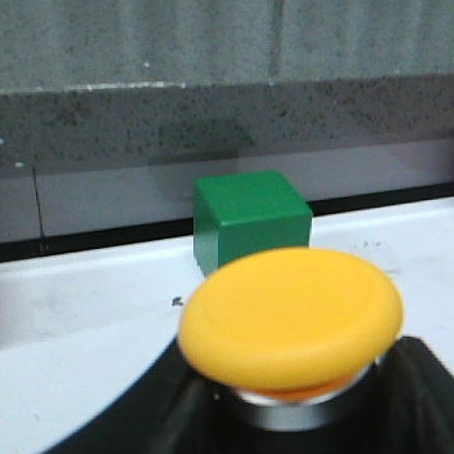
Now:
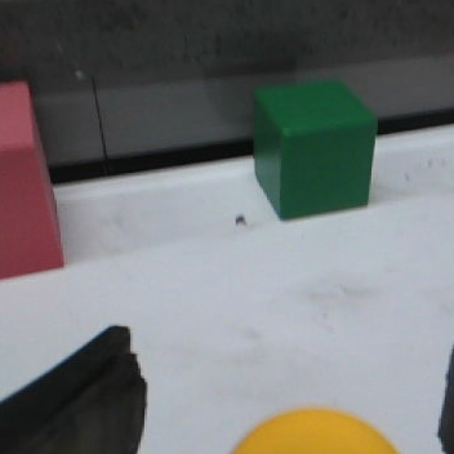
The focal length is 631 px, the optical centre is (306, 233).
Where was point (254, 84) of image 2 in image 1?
[195, 171]
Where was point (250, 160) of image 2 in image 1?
[190, 240]
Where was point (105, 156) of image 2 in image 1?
[42, 236]
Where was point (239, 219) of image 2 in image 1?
[175, 301]
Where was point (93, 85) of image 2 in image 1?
[33, 172]
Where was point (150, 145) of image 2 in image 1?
[90, 227]
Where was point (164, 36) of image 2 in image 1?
[106, 128]
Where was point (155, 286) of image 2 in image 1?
[84, 377]
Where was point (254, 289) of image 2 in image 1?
hidden
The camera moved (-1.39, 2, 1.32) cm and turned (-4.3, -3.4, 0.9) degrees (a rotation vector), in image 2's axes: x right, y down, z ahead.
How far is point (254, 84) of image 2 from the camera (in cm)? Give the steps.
In image 1: (195, 171)
Lens distortion: small
With the camera's turn undone = (195, 171) rotated by (4.3, 3.4, -0.9) degrees = (231, 125)
Disparity in y = 125 - 84 = 41 px
Pixels from centre = 125 - 233 = -108 px
Depth = (focal length × move down - pixels from centre × move ahead) / disparity = (631 × 2 - (-108) × 1.32) / 41 = (1262 - (-142.56)) / 41 = 1404.56 / 41 = 34.3 cm
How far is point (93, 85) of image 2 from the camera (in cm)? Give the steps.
In image 1: (33, 172)
Lens distortion: small
With the camera's turn undone = (33, 172) rotated by (4.3, 3.4, -0.9) degrees = (73, 130)
Disparity in y = 130 - 85 = 45 px
Pixels from centre = 130 - 233 = -103 px
Depth = (focal length × move down - pixels from centre × move ahead) / disparity = (631 × 2 - (-103) × 1.32) / 45 = (1262 - (-135.96)) / 45 = 1397.96 / 45 = 31.1 cm
